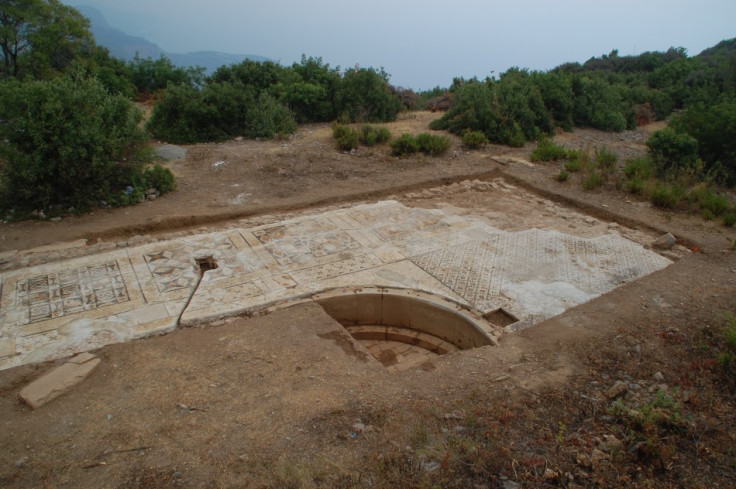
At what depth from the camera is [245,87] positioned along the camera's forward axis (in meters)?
13.9

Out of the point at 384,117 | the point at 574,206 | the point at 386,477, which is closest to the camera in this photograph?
the point at 386,477

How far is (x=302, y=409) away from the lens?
3.94m

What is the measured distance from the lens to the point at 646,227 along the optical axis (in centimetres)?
769

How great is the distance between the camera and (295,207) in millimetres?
8133

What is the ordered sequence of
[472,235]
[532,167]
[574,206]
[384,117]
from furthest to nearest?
[384,117] → [532,167] → [574,206] → [472,235]

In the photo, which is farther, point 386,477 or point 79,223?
point 79,223

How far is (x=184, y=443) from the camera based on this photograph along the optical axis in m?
3.58

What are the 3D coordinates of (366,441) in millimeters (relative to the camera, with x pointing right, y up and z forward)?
(-11, -1436, 3576)

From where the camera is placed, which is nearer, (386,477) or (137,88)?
(386,477)

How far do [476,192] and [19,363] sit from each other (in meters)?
7.26

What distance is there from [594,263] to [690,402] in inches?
112

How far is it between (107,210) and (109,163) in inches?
29.5

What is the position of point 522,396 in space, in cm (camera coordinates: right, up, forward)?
(128, -126, 408)

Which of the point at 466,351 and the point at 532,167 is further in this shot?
the point at 532,167

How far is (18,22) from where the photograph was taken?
14.9 meters

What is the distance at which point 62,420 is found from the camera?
382cm

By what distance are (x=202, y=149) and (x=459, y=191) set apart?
19.2 feet

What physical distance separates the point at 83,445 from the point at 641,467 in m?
3.91

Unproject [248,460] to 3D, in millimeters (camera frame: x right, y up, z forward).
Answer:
(-828, -1497, 3400)

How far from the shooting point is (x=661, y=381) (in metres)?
4.28

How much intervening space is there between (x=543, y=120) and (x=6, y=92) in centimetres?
1209

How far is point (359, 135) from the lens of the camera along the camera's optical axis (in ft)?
37.9
